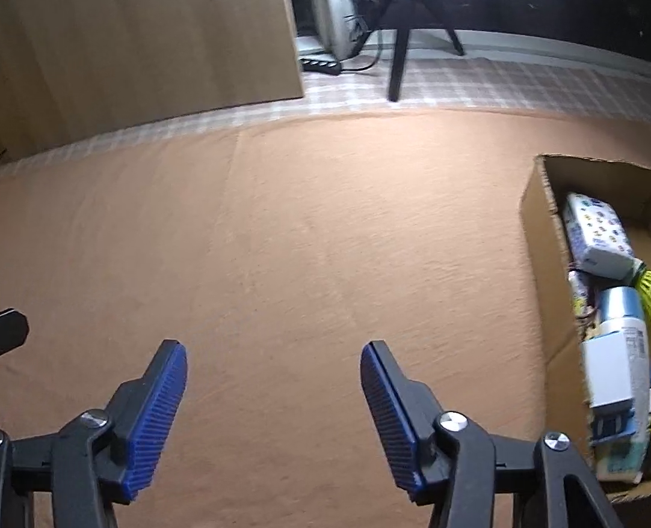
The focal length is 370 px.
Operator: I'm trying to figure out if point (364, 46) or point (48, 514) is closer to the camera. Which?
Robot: Point (48, 514).
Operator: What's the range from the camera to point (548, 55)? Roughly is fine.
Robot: ~18 inches.
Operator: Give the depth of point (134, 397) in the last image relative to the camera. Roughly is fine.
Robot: ~3 inches.
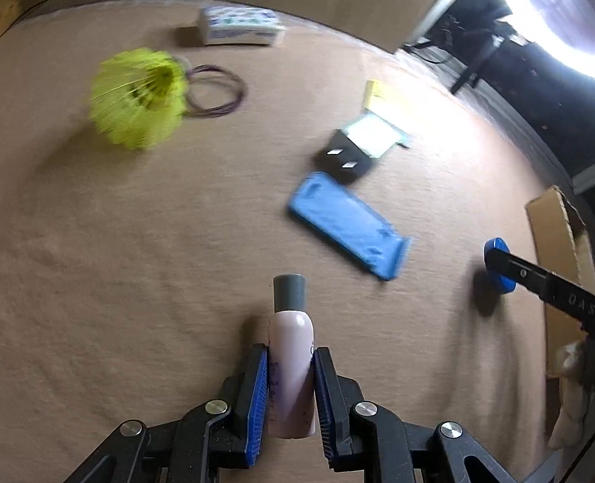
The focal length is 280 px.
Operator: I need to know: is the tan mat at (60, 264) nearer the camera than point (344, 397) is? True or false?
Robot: False.
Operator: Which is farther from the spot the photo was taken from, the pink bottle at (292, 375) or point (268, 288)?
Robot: Point (268, 288).
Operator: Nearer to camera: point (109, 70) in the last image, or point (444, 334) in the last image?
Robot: Point (109, 70) in the last image.
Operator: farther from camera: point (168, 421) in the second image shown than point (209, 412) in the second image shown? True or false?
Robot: True.
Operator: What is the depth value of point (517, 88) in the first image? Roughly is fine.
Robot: ~16 inches.
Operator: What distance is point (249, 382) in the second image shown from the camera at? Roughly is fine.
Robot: ~3 inches.
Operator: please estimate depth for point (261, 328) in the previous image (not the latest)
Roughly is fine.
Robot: ~10 inches.
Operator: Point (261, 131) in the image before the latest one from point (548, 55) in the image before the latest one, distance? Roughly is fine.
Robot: ~20 inches.
